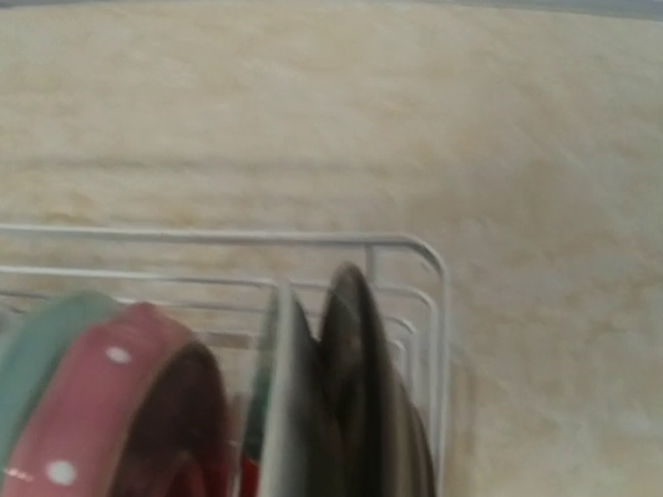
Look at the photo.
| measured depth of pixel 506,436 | 0.334 meters |
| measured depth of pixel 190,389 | 0.236 meters |
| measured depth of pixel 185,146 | 0.434 meters |
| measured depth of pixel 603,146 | 0.407 meters |
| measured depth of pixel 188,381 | 0.234 meters |
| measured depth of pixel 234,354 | 0.366 meters |
